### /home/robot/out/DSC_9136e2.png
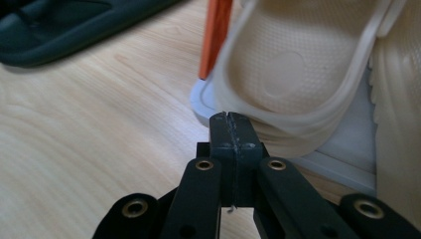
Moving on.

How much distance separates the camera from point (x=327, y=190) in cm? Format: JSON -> {"result_cm": 14.1}
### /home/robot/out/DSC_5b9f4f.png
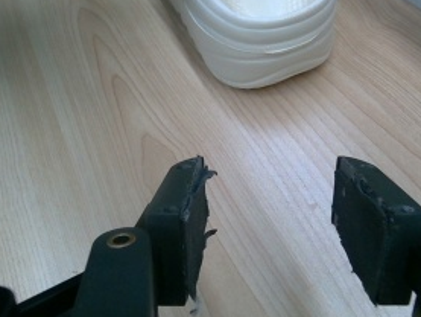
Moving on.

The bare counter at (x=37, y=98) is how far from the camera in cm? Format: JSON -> {"result_cm": 24.5}
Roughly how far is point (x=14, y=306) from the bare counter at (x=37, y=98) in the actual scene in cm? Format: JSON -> {"result_cm": 21.5}
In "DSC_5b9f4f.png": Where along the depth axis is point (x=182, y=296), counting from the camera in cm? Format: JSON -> {"result_cm": 7.6}
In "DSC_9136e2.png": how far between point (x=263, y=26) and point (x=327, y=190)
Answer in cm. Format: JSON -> {"result_cm": 11.7}
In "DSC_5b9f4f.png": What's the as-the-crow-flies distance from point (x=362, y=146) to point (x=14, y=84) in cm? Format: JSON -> {"result_cm": 24.5}
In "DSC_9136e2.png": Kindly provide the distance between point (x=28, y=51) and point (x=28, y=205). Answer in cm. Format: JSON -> {"result_cm": 16.8}
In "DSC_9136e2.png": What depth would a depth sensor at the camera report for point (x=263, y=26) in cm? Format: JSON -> {"result_cm": 14.6}
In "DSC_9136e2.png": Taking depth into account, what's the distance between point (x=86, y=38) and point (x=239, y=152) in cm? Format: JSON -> {"result_cm": 24.5}
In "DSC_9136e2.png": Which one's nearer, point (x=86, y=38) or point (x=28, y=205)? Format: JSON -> {"result": "point (x=28, y=205)"}
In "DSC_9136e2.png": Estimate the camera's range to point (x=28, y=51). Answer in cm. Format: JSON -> {"result_cm": 23.9}
